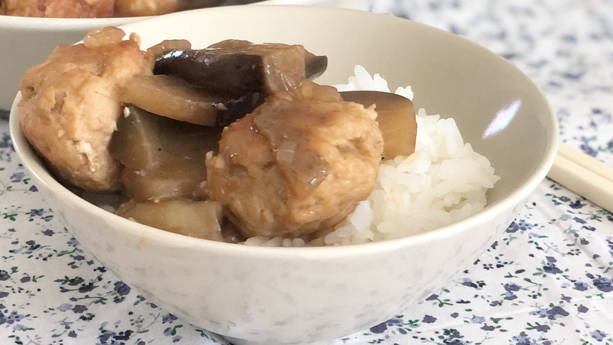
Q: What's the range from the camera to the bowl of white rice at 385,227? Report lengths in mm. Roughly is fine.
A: 378
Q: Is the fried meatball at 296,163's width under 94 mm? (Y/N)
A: Y
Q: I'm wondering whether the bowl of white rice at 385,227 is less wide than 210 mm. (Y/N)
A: Y
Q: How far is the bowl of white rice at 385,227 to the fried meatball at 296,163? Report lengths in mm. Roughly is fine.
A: 32
